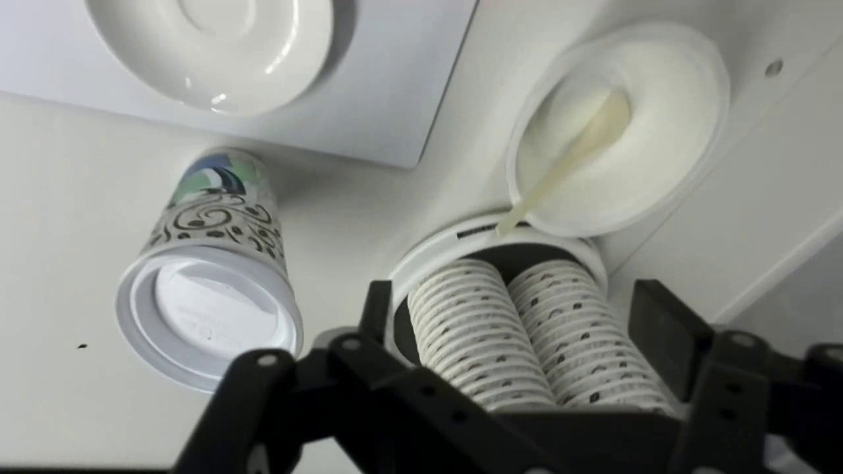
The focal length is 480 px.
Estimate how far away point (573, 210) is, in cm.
37.3
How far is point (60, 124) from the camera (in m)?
0.30
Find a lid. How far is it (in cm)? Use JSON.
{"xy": [206, 301], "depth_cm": 26.4}
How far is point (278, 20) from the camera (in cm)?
26.9
